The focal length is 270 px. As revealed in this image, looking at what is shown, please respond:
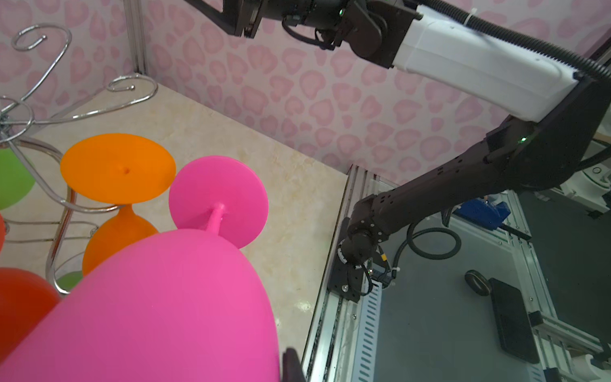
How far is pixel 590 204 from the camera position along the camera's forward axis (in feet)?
3.694

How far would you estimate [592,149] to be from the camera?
323 millimetres

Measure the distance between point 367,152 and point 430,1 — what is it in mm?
506

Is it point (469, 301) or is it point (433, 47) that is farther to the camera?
point (469, 301)

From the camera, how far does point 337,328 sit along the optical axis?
0.519 m

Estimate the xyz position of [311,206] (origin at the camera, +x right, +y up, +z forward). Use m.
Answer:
(0.009, -0.040, 0.691)

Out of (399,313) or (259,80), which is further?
(259,80)

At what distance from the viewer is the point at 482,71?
32.3 cm

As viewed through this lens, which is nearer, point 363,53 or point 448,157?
point 363,53

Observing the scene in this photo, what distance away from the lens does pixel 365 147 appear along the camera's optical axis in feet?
2.719

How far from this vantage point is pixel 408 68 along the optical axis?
0.343 metres

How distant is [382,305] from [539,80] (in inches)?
17.16

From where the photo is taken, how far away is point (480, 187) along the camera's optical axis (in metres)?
0.383

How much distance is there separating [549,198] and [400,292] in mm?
892

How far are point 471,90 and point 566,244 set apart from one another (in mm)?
944

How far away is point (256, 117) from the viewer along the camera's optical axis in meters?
0.858

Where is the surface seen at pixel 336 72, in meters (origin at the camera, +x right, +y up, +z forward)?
(0.074, 0.282, 0.728)
